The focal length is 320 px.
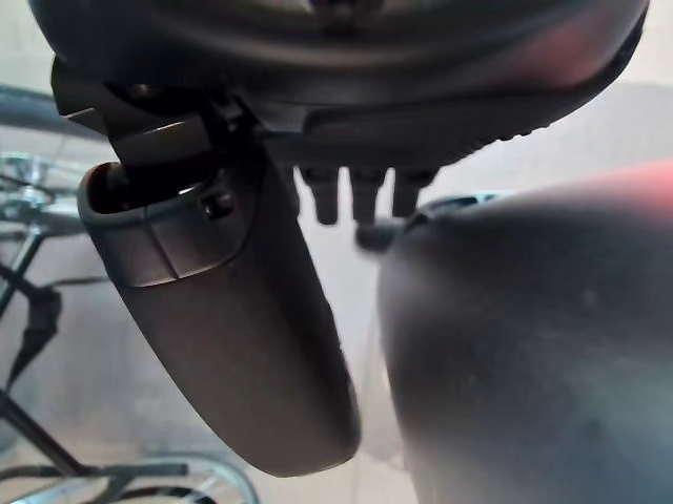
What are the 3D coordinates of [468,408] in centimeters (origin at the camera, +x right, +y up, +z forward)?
(3.0, -3.3, 7.2)

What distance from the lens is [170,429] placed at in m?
0.595

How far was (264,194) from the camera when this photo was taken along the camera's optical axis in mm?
63

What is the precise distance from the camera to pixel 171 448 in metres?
0.599

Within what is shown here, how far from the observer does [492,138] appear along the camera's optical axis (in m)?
0.062

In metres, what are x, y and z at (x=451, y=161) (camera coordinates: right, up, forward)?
(0.027, 0.023, 0.073)

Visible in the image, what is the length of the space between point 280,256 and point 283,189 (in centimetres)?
1.5

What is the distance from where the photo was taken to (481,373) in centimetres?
7.0

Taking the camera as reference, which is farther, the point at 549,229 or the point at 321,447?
the point at 549,229

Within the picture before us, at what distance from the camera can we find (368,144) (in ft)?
0.222

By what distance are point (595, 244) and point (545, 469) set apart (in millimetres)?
47

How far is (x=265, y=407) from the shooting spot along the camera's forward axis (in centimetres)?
7.5

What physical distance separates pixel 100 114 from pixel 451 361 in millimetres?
113

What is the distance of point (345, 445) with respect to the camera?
84 millimetres

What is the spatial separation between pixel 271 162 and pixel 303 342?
0.130ft

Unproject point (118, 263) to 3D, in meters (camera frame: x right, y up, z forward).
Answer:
(-0.039, 0.000, 0.058)

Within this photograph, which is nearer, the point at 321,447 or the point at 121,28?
the point at 121,28

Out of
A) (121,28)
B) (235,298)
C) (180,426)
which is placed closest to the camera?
(121,28)

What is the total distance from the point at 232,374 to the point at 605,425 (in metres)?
0.070

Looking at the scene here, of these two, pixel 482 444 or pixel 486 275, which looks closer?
pixel 482 444

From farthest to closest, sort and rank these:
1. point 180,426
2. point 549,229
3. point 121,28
point 180,426 > point 549,229 > point 121,28

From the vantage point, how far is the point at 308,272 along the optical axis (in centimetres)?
7.2

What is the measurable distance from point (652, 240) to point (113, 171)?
114 millimetres
